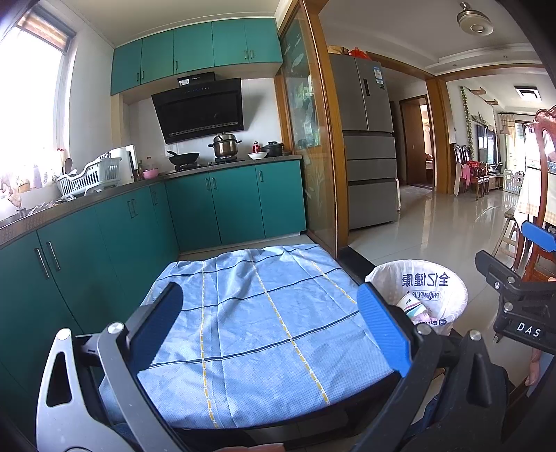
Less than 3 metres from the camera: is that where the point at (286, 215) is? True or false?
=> true
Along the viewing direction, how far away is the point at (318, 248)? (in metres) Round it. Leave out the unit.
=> 0.68
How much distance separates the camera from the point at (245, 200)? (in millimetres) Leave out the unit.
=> 1921
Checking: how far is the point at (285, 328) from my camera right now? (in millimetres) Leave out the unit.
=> 362
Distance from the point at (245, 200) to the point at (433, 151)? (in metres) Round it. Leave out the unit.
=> 3.99
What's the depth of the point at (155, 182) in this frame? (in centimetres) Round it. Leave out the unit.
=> 150
